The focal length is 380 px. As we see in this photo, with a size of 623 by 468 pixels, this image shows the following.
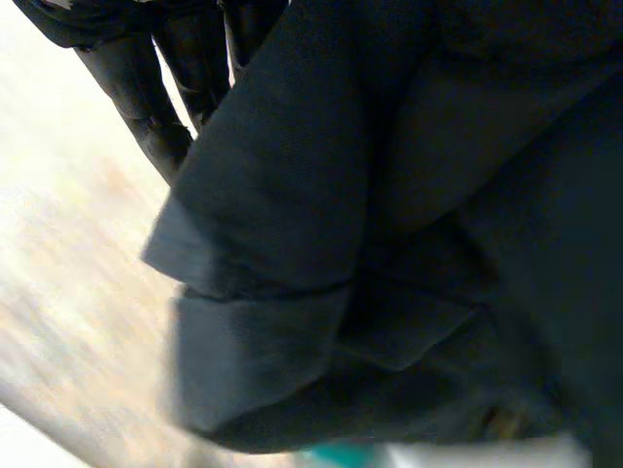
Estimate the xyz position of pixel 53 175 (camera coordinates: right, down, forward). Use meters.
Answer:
(-0.354, -0.080, 0.522)

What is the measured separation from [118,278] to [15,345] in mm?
161

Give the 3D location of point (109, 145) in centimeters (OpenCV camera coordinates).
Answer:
(-28.1, -12.4, 53.3)

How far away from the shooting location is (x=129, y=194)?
1.766 ft

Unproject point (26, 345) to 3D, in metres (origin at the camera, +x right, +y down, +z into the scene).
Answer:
(-0.391, 0.153, 0.521)

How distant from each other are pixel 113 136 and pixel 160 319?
0.27 m

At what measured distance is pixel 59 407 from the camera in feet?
1.74

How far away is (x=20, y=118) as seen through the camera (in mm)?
515

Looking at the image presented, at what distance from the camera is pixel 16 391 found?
0.52 m

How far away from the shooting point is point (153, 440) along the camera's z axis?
554 mm

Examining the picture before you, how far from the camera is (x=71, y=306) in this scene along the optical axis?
52.9cm

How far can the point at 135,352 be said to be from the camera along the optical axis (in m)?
0.55

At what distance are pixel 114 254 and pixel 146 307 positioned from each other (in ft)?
0.28

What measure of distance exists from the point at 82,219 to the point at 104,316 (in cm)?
13.9

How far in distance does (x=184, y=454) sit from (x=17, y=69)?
1.930 feet

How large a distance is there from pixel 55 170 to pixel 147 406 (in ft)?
1.18

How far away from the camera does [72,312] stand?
0.53m

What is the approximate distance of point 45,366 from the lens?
526 mm
